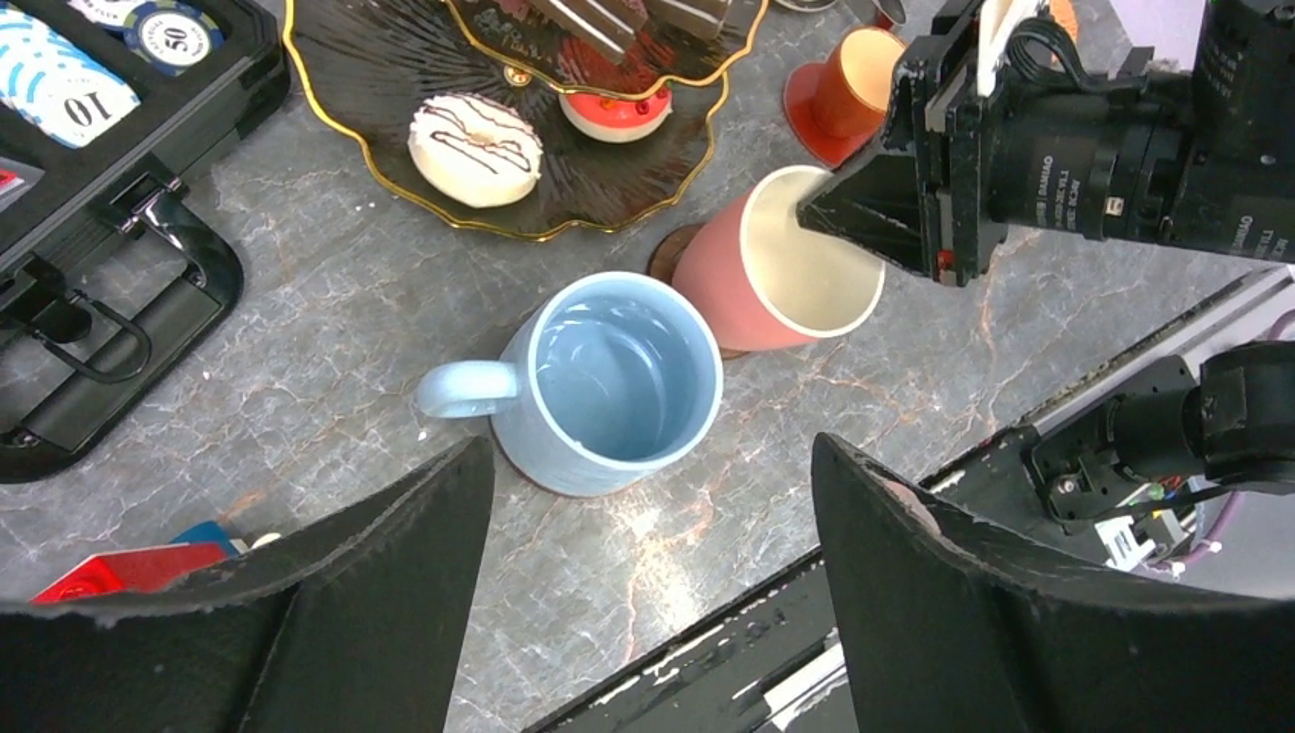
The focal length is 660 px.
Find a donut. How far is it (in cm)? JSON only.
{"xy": [475, 148], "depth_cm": 34.1}
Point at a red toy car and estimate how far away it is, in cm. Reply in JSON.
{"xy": [122, 570], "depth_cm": 18.4}
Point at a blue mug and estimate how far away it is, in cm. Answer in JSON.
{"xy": [611, 384], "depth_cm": 36.8}
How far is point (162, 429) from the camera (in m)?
0.312
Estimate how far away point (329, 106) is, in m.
0.331
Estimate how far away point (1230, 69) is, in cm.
16.0
